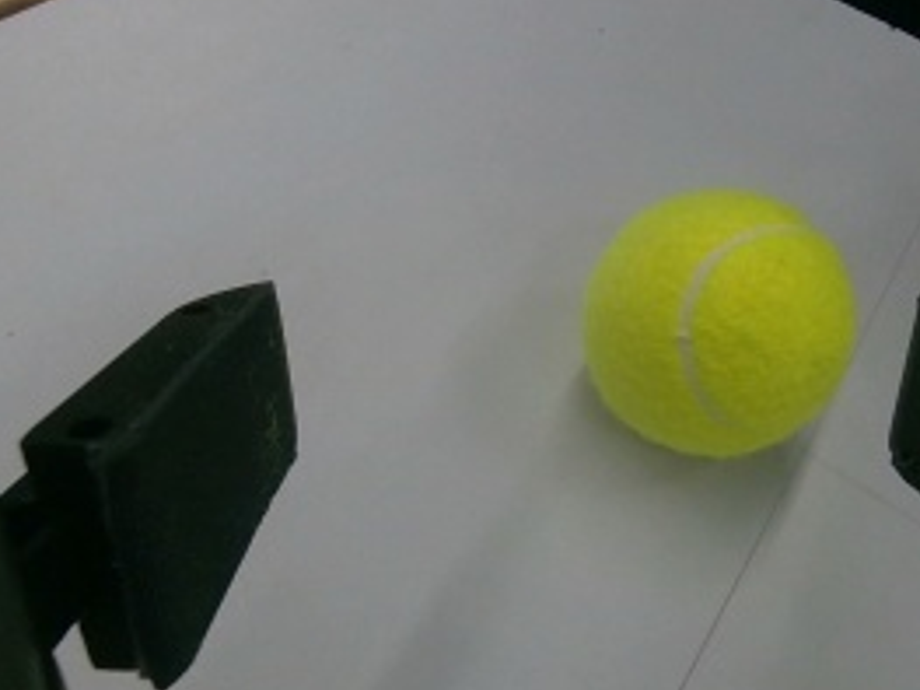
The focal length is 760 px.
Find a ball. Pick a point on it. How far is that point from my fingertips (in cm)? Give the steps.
Where the fingertips would meet: at (578, 359), depth: about 10.8 cm
Ball: at (718, 323), depth: about 16.2 cm
Forward = object depth - fingertip depth = 16.2 - 10.8 = 5.4 cm
Right of the fingertips: about 3.2 cm
Down from the fingertips: about -1.0 cm
Straight-line distance = sqrt(forward^2 + right^2 + down^2) = sqrt(5.4^2 + 3.2^2 + (-1.0)^2) = 6.4 cm
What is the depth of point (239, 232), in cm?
22.6
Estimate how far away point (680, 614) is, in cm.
18.5
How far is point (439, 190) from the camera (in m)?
0.25
